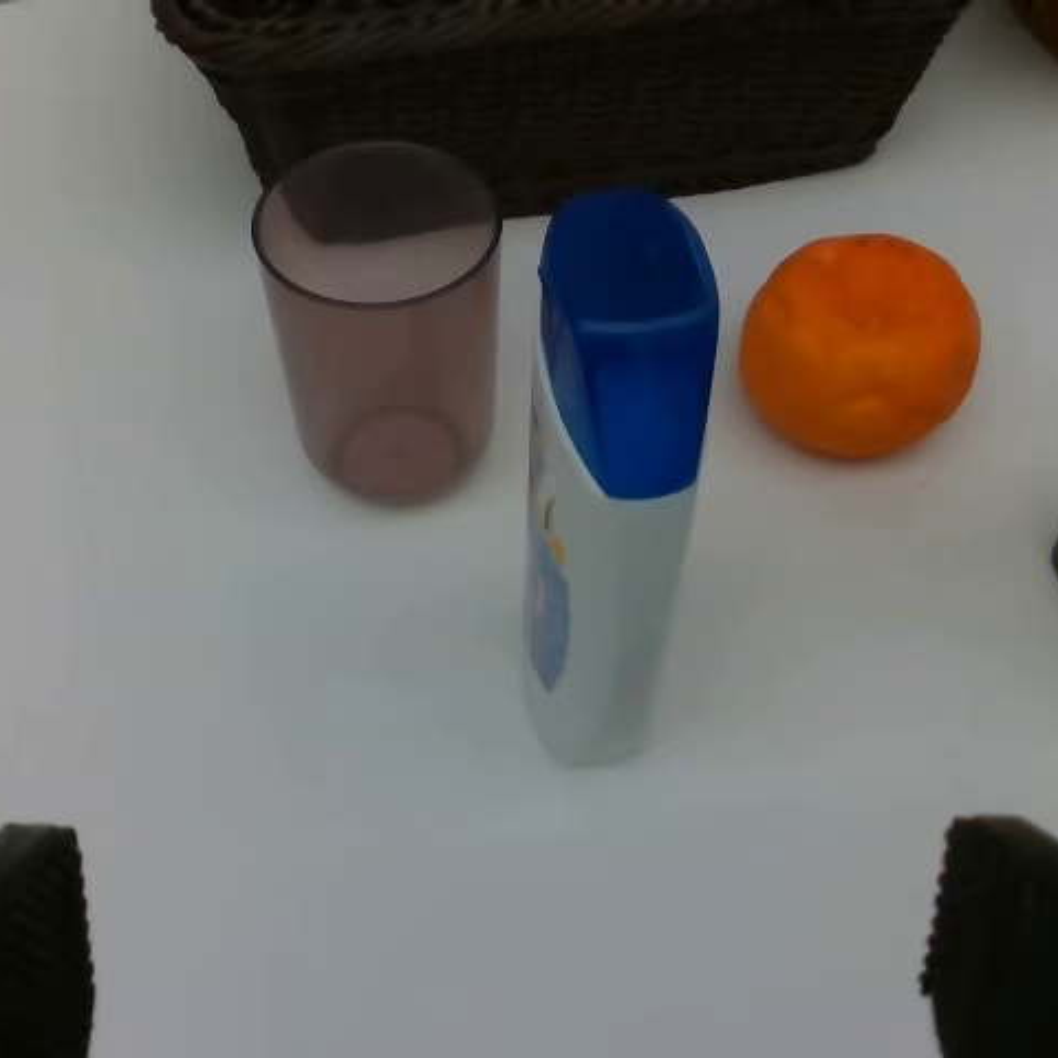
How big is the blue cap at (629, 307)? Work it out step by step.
Physical size ≈ 6.3 cm
Edges: (629, 190), (629, 499)
Size in the image = 499 - 190 = 309 px
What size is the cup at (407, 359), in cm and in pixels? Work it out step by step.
Physical size ≈ 11.0 cm
Edges: (357, 145), (438, 493)
Size in the image = sqrt((438 - 357)^2 + (493 - 145)^2) = 357 px
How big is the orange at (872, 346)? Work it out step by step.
Physical size ≈ 7.2 cm
Edges: (741, 346), (979, 346)
Size in the image = 979 - 741 = 238 px
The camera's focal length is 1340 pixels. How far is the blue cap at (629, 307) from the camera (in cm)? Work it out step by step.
Distance from the camera = focal length * physical size / size in the image = 1340 * 6.3 / 309 = 27.3 cm
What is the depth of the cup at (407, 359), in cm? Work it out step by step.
Distance from the camera = focal length * physical size / size in the image = 1340 * 11.0 / 357 = 41.3 cm
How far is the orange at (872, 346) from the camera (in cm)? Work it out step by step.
Distance from the camera = focal length * physical size / size in the image = 1340 * 7.2 / 238 = 40.5 cm
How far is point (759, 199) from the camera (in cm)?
52.6
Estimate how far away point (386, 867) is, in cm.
36.8
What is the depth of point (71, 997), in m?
0.110
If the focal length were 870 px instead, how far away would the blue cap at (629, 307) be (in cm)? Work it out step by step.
Distance from the camera = focal length * physical size / size in the image = 870 * 6.3 / 309 = 17.7 cm
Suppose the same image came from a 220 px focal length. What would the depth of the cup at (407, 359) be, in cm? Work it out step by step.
Distance from the camera = focal length * physical size / size in the image = 220 * 11.0 / 357 = 6.8 cm
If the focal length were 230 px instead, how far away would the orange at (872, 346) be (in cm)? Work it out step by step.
Distance from the camera = focal length * physical size / size in the image = 230 * 7.2 / 238 = 7.0 cm
